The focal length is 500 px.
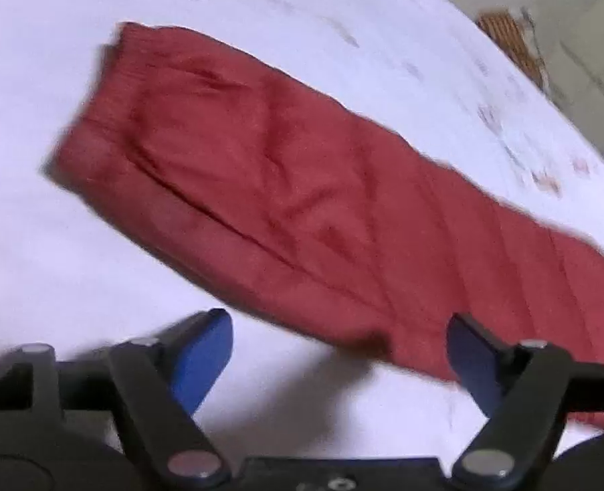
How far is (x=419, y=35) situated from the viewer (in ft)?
1.55

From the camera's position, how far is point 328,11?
0.37 m

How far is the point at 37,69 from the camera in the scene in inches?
6.78

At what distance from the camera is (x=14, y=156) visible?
0.478ft

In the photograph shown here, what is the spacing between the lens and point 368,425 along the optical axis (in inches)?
6.44

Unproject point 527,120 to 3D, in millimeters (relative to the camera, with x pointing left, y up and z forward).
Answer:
(-250, 137, 505)

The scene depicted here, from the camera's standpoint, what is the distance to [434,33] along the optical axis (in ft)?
1.68

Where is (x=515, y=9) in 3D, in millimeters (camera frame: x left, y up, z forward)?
(-779, 863, 1577)

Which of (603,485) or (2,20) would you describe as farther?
(2,20)

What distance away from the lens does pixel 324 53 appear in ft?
1.04

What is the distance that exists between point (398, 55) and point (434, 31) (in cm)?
16.0

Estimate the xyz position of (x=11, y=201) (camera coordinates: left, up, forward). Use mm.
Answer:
(90, 12, 134)

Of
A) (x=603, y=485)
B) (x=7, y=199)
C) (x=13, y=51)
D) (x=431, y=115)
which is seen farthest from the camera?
(x=431, y=115)

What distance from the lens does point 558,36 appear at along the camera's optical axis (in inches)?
79.75

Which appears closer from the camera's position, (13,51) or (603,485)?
(603,485)

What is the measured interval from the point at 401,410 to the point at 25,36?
0.22 m

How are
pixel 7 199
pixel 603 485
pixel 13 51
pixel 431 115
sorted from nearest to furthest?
pixel 603 485 < pixel 7 199 < pixel 13 51 < pixel 431 115

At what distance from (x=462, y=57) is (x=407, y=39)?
0.355 feet

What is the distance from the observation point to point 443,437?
17.8 centimetres

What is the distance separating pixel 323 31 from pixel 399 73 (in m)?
0.07
